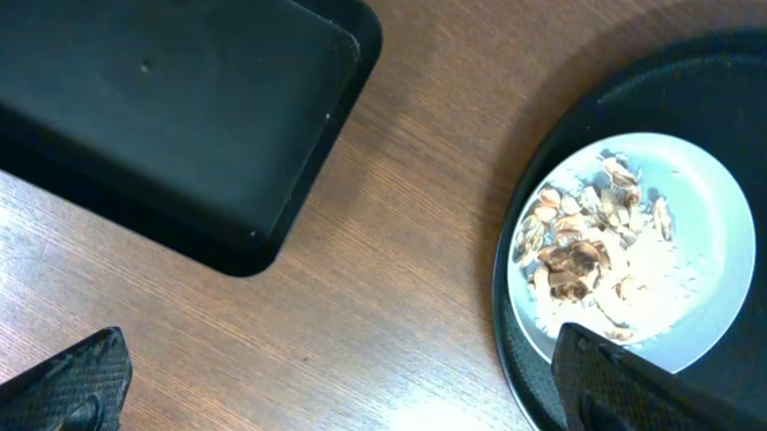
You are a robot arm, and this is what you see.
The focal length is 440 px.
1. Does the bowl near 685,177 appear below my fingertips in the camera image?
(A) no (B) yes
A
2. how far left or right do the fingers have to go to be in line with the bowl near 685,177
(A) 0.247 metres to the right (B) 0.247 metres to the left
A
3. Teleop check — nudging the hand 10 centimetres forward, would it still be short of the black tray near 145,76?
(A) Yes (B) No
A
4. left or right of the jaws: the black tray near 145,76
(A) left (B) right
A
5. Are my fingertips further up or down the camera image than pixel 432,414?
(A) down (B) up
B
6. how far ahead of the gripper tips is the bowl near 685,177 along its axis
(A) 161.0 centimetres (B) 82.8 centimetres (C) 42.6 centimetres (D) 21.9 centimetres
D
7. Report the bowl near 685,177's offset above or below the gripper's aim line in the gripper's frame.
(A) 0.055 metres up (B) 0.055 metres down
B
